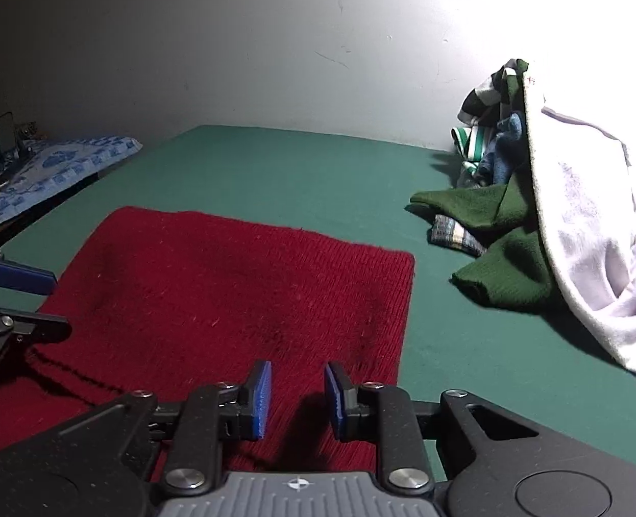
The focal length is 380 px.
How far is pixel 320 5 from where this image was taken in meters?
0.508

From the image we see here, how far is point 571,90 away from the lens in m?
0.321

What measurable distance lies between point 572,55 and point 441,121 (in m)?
0.250

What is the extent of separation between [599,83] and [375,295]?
0.536 meters

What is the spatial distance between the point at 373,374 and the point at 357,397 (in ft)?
0.232

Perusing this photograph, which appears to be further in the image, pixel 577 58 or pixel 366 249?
pixel 577 58

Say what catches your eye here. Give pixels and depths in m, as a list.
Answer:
- white wall [250,35]: 0.567 m
- blue patterned cloth [57,168]: 0.568 m
- folded sweater [230,295]: 0.225 m

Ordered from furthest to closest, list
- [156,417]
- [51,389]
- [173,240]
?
[173,240] > [51,389] > [156,417]

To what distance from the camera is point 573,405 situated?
196mm

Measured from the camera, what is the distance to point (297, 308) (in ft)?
0.698

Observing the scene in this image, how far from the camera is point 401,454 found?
6.3cm

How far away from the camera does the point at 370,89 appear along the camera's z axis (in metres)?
0.565

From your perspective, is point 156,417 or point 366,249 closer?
point 156,417

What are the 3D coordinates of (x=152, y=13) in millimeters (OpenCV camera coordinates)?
(-314, -485, 579)

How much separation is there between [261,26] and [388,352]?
587 mm

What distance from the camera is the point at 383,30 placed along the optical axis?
0.505 metres

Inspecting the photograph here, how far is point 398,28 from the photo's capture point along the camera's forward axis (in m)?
0.495

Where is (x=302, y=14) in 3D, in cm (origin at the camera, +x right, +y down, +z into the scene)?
(-2.1, -39.6, 52.5)
